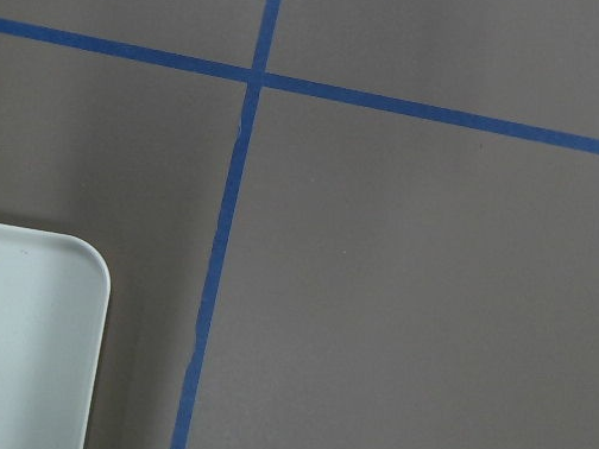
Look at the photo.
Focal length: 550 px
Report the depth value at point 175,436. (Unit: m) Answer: Approximately 0.388 meters.
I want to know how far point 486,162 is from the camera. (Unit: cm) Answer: Approximately 39.7 centimeters.
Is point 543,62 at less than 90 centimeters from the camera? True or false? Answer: True.
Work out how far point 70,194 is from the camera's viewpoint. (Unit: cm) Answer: Approximately 37.7 centimeters.
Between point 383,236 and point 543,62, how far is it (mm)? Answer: Approximately 171 millimeters.
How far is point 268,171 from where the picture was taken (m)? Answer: Approximately 0.386 meters.
